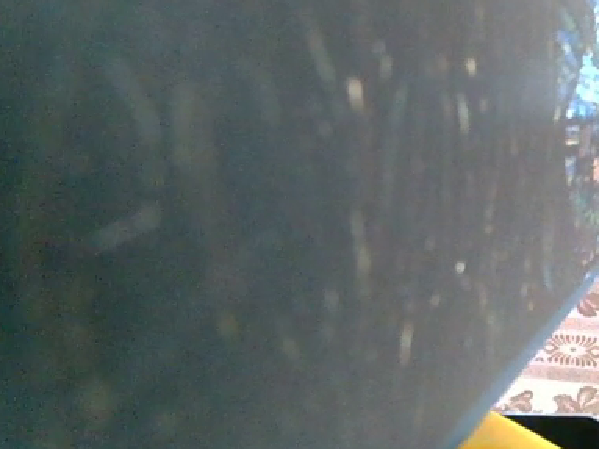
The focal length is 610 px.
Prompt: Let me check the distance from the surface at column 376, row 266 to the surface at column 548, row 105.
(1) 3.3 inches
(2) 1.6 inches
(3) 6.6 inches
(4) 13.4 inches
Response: (2) 1.6 inches

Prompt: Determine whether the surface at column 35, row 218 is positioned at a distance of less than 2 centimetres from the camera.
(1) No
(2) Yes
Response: (1) No

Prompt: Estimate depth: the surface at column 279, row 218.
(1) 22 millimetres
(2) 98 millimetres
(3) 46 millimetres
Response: (3) 46 millimetres

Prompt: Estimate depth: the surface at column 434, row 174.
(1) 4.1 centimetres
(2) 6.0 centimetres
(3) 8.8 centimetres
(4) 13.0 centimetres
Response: (2) 6.0 centimetres

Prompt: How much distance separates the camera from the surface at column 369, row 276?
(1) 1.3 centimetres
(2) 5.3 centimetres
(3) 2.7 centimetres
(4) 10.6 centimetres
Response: (2) 5.3 centimetres

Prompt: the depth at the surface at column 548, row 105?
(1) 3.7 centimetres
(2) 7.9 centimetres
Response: (2) 7.9 centimetres

